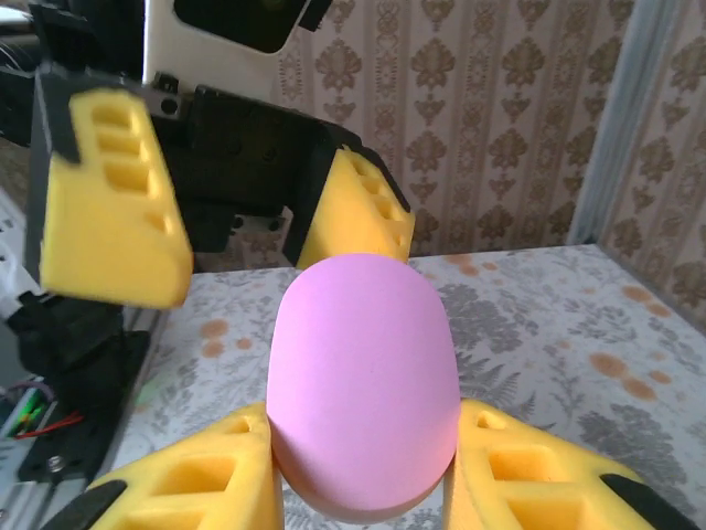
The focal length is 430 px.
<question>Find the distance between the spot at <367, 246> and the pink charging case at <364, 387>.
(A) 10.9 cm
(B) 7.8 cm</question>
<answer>B</answer>
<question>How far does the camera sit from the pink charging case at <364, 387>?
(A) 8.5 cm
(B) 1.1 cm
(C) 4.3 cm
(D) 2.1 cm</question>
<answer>A</answer>
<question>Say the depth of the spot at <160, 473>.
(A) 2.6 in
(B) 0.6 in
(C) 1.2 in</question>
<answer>A</answer>
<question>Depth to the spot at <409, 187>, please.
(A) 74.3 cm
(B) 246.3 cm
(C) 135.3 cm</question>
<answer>A</answer>
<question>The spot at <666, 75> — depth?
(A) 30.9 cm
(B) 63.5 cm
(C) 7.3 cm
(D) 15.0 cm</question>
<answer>B</answer>
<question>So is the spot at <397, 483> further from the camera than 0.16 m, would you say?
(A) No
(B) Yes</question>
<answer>A</answer>
